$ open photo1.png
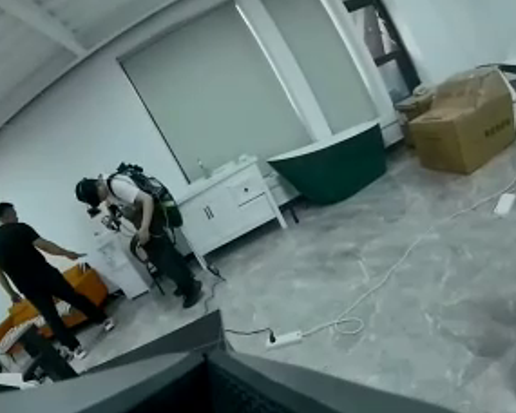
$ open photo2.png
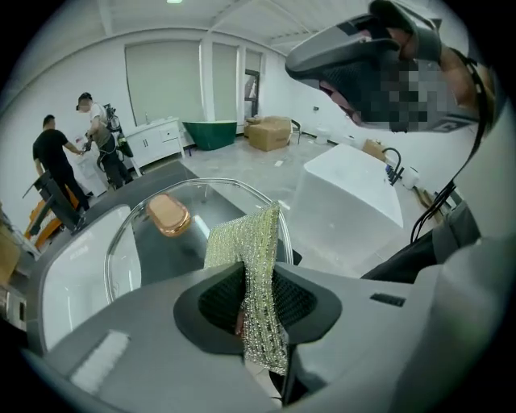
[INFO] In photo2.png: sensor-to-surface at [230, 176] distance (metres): 1.72
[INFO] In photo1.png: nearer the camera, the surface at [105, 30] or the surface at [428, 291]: surface at [428, 291]
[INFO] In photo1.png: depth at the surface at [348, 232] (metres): 2.19
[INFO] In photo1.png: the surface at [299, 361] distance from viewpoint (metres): 1.25
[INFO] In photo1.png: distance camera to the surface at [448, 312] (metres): 1.11
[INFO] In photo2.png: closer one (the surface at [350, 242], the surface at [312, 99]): surface at [350, 242]
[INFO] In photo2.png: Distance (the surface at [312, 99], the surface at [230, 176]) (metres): 4.30
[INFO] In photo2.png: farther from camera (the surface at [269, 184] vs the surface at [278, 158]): surface at [278, 158]
